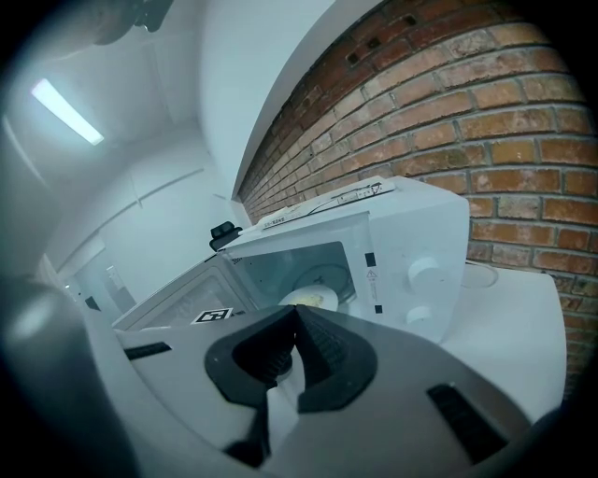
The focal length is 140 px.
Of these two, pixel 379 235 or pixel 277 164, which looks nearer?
pixel 379 235

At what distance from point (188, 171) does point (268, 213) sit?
6.036 feet

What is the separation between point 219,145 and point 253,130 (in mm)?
1003

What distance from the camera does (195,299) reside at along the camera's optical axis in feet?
0.849

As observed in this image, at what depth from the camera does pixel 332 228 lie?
0.177 metres

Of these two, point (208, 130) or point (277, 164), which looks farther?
point (208, 130)

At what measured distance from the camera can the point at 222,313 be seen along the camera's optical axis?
232mm

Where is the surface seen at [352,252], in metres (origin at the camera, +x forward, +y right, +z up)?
(0.179, 0.071, -0.019)

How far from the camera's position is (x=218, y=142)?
47.25 inches

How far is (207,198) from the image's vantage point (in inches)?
81.74

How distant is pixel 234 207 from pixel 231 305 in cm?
221.9

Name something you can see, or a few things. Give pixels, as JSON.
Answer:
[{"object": "white ceiling", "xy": [122, 84]}, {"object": "long strip light", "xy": [66, 110]}]

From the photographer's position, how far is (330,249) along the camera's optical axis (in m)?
0.485

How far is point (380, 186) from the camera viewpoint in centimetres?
17.8

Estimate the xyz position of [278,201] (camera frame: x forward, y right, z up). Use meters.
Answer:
(1.039, -0.150, 0.279)

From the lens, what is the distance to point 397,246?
0.125m

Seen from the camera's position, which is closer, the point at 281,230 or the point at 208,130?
the point at 281,230

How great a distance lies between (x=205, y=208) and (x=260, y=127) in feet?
6.664
